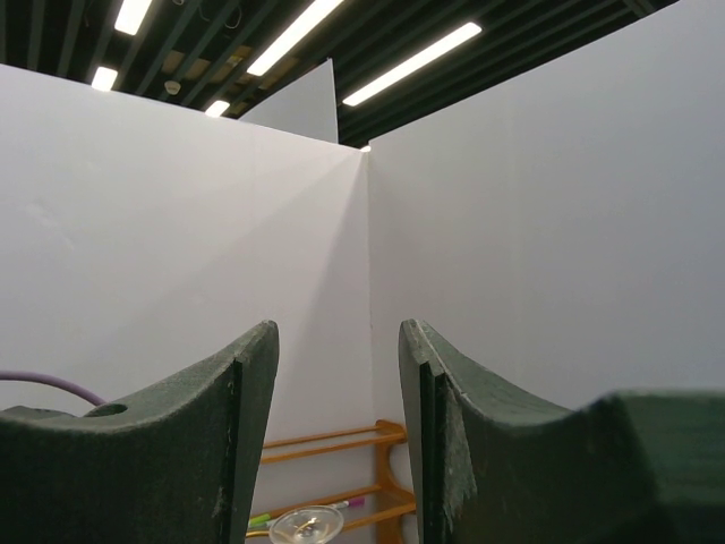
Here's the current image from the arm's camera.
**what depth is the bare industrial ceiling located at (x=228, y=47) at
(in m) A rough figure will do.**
Roughly 2.61 m.

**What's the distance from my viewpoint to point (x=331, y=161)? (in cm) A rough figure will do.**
Somewhere near 105 cm.

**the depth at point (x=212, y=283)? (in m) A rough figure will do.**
Estimated at 0.86 m.

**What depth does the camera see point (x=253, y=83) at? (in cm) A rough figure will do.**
It's 313 cm away.

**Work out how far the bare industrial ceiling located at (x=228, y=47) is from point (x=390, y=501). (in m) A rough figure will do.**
About 2.61 m, straight-line.

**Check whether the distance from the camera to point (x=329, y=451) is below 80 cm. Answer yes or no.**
No.

